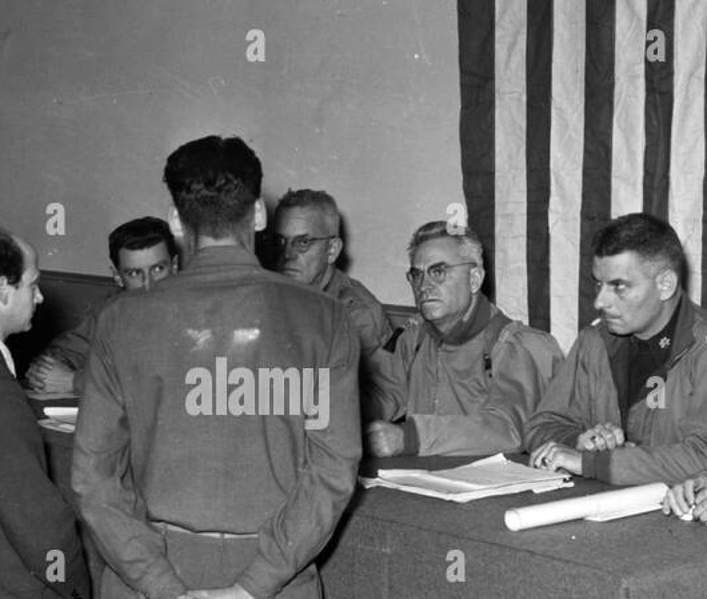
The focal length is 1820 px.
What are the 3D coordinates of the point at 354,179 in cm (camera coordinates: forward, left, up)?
(743, 0, 48)

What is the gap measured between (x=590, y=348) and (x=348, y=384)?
160cm

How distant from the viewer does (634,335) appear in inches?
198

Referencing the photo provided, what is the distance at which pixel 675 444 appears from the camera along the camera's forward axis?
4813mm

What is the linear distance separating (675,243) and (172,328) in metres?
1.81

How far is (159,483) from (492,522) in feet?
2.48

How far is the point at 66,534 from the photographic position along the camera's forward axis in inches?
160

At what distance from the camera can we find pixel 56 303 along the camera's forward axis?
8842 millimetres

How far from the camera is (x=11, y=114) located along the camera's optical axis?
933 cm

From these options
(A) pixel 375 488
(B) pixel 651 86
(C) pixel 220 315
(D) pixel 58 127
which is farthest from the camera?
(D) pixel 58 127

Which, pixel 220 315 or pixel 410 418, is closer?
pixel 220 315

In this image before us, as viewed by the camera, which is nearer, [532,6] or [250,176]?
[250,176]

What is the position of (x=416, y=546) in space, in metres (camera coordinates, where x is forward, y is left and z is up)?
(3.96, -0.14, -0.54)

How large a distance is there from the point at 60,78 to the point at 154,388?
5.56 meters

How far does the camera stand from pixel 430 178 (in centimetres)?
710

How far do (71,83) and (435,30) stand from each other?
251cm

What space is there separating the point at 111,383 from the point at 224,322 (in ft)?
0.94

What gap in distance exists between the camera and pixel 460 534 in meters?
3.87

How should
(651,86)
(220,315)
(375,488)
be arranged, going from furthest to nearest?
(651,86)
(375,488)
(220,315)

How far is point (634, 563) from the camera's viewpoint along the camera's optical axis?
359 centimetres

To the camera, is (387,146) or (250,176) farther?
(387,146)

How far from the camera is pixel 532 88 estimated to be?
659cm

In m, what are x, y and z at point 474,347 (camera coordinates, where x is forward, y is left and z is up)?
(5.61, -0.37, -0.15)
